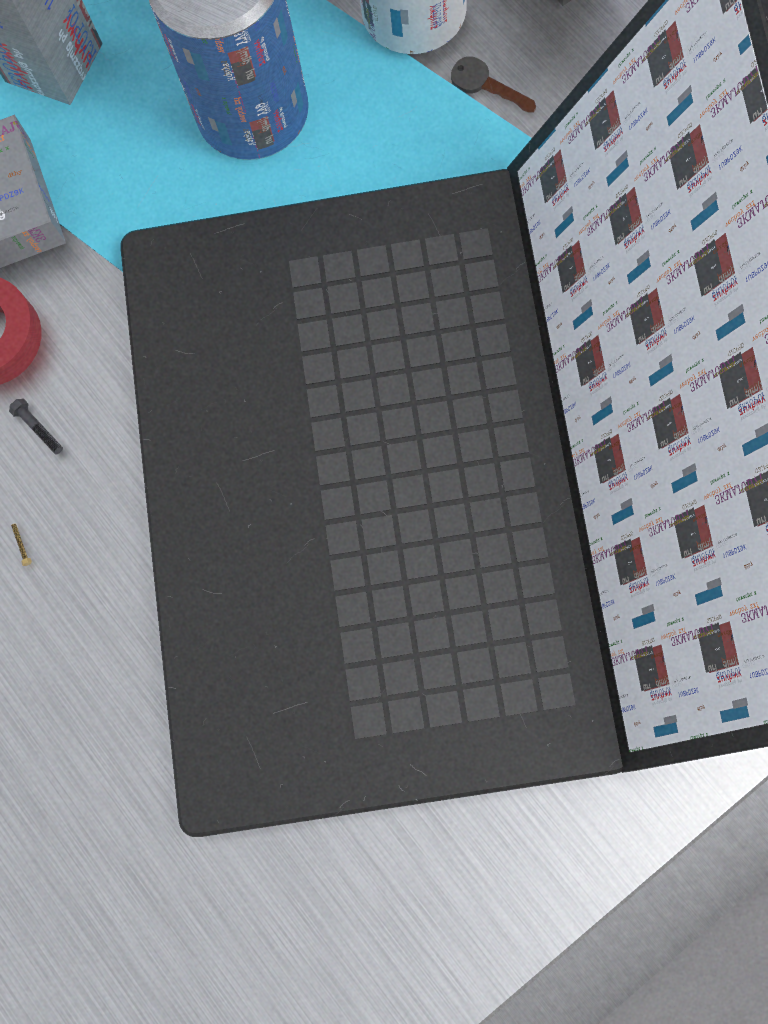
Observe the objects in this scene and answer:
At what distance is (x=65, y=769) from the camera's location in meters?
0.637

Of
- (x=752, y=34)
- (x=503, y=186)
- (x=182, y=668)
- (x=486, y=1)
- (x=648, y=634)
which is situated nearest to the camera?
(x=752, y=34)

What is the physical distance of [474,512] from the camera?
640 millimetres

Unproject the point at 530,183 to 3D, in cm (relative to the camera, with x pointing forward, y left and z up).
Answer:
(66.5, -7.9, 17.7)

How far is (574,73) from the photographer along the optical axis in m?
0.714

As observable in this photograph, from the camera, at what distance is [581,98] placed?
0.615 m

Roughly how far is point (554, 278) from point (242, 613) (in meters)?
0.238

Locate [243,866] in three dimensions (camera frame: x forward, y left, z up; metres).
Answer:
(0.619, 0.070, -0.178)

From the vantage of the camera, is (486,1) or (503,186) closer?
(503,186)

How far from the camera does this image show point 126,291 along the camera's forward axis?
0.685 meters

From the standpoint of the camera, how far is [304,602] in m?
0.636

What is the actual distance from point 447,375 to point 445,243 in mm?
76

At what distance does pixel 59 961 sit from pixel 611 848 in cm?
28.0

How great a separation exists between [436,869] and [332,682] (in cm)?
10.6

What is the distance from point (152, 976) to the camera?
1.999 feet

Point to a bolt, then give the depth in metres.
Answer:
(21, 547), 0.663 metres

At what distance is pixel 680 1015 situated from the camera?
1011mm

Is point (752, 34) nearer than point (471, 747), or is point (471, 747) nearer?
point (752, 34)
